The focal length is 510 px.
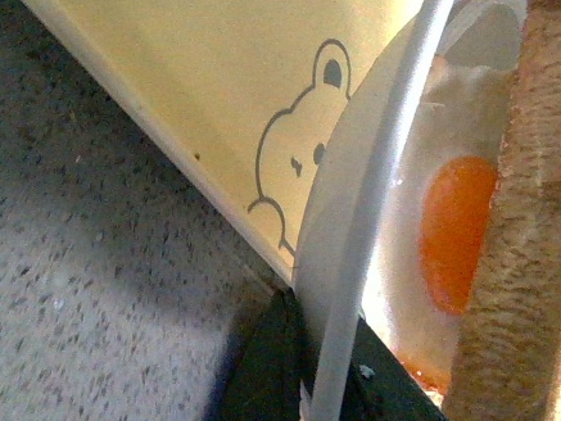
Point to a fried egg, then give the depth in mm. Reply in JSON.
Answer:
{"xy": [455, 230], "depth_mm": 124}

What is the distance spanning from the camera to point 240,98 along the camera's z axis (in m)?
0.168

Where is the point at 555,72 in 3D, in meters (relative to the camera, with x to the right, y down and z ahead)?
(0.056, -0.028, 0.106)

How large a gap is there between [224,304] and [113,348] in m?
0.045

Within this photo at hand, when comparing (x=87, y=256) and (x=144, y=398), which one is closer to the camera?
(x=87, y=256)

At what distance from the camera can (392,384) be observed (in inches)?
2.89

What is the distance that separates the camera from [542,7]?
0.109 m

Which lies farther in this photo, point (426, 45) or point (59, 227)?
point (59, 227)

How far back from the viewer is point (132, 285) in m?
0.143

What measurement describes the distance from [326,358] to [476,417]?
45mm

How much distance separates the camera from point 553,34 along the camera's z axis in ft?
0.353

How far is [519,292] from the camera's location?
102 mm

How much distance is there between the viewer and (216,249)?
6.66 inches

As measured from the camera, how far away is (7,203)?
4.30 inches

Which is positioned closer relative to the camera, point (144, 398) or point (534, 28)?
point (534, 28)

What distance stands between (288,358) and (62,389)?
0.080 meters

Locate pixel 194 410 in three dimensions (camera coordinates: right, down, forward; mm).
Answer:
(-29, 67, 172)

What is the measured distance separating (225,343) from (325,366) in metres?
0.112
